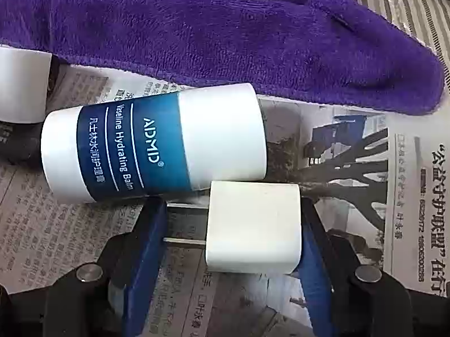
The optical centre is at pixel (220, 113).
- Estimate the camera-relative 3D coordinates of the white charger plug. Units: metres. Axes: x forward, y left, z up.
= (0.099, -0.007, -0.032)
